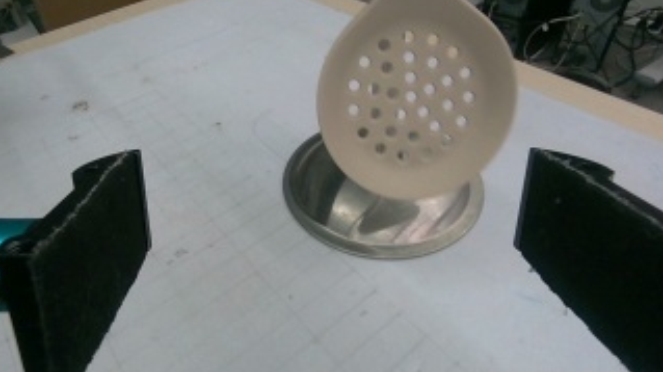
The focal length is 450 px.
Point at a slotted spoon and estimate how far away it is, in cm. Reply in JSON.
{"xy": [418, 84], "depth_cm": 24.0}
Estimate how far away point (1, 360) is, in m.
0.258
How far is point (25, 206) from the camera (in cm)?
35.5
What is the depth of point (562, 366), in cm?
23.0
